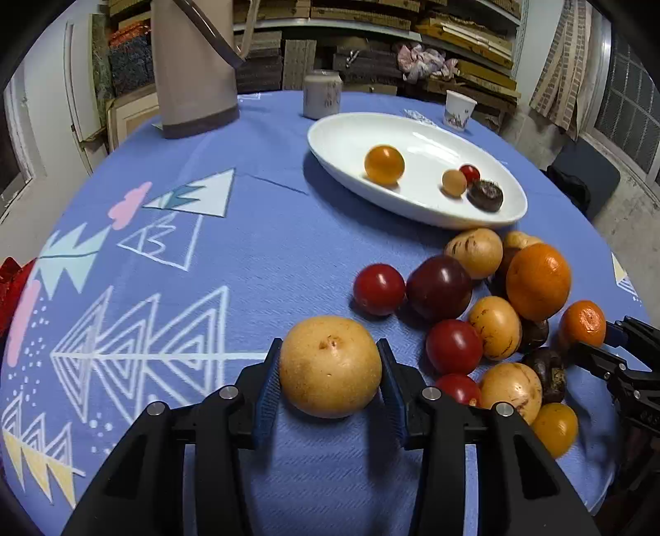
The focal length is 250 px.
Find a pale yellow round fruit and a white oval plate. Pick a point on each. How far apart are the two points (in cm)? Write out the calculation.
Pale yellow round fruit: at (330, 371), depth ≈ 8.8 cm
White oval plate: at (338, 136), depth ≈ 27.8 cm
Difference in the image plane ≈ 21.1 cm
Depth difference = 27.8 − 8.8 = 19.0 cm
Straight-line distance = √(difference in the image plane² + depth difference²) = √(21.1² + 19.0²) = 28.4 cm
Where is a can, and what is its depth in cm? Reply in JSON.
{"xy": [323, 94], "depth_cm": 33.2}
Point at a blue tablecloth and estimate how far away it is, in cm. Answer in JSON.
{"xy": [248, 256], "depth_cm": 17.4}
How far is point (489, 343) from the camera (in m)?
0.119
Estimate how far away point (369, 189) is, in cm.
17.7
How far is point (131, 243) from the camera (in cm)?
17.6
